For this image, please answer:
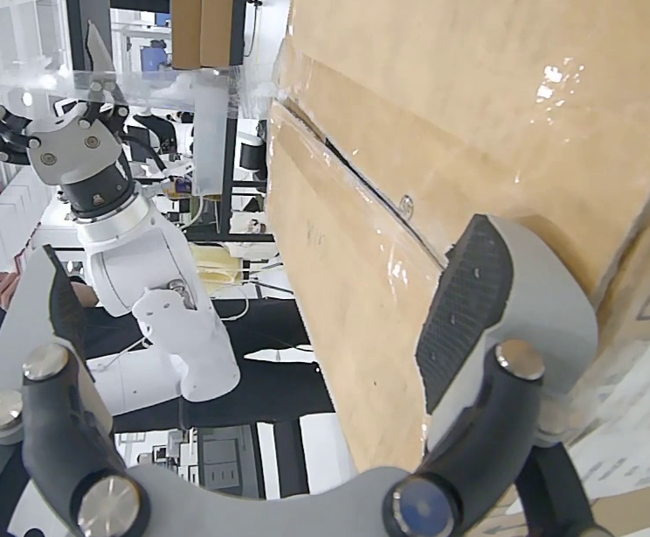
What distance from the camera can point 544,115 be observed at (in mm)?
103

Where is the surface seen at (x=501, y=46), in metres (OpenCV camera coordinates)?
(0.048, -0.059, 0.113)

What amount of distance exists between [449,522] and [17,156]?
1.323 feet

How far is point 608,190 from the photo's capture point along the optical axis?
10.5cm

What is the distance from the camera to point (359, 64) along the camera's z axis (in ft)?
0.616

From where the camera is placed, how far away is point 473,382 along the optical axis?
0.077 metres

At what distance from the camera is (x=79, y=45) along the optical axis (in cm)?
76.8

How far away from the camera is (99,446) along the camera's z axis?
0.068 metres

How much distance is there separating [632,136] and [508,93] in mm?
30

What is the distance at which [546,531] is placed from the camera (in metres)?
0.080

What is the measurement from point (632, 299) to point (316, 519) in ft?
0.302

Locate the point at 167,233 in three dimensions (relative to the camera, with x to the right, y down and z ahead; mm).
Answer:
(-166, -28, 431)

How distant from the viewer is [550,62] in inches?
3.92

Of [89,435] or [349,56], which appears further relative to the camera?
[349,56]

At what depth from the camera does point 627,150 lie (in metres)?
0.100

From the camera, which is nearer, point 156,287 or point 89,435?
point 89,435

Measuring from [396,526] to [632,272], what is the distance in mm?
83

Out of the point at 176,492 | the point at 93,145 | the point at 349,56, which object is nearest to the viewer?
the point at 176,492

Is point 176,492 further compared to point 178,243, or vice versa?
point 178,243

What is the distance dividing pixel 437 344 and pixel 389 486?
38mm

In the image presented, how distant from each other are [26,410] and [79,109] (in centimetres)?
33.2

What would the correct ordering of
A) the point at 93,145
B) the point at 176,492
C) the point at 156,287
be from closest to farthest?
1. the point at 176,492
2. the point at 93,145
3. the point at 156,287

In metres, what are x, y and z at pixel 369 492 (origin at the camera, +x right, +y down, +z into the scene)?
(0.006, 0.033, 0.068)
